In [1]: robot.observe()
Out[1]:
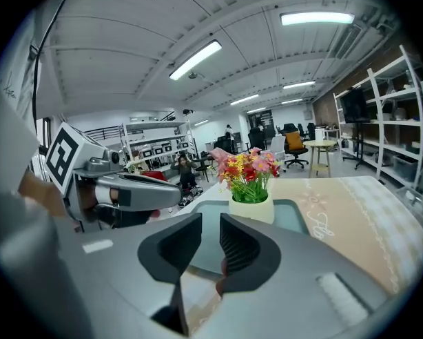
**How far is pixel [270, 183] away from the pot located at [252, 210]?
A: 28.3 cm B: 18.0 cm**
A

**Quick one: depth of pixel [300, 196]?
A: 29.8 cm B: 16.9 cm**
A

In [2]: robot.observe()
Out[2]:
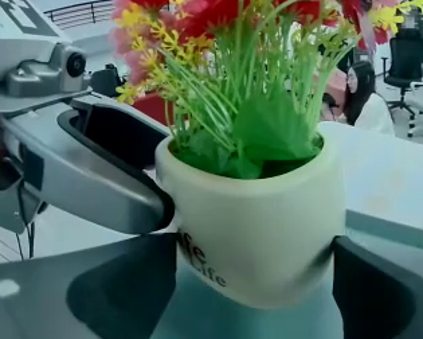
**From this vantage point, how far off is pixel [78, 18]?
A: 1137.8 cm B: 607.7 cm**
B

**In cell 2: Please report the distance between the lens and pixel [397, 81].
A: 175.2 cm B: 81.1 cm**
A

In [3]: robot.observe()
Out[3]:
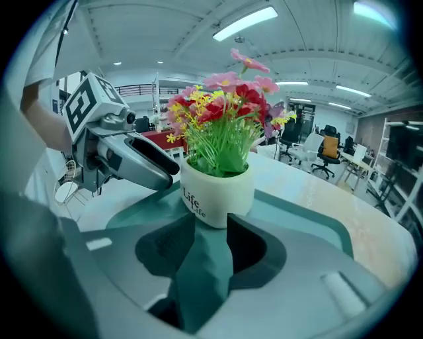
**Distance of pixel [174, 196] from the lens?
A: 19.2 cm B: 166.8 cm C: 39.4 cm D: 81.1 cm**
A

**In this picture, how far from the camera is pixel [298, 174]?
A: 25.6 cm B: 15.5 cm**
A

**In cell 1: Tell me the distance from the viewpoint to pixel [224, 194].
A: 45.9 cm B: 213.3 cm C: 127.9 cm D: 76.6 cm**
A

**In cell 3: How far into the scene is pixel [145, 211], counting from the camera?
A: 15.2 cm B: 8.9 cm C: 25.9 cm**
A

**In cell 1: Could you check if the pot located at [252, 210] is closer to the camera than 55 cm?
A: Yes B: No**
A

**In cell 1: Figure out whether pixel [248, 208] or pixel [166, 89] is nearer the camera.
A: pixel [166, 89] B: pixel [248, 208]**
B

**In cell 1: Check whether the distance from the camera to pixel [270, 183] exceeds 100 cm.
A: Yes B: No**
B

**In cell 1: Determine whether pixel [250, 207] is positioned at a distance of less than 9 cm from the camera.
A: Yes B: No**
B

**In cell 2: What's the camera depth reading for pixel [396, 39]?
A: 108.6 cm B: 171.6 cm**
B

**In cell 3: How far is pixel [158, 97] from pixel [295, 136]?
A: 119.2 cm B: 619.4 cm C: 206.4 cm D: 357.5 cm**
D

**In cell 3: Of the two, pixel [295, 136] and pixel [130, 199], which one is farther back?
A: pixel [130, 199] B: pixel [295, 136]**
B

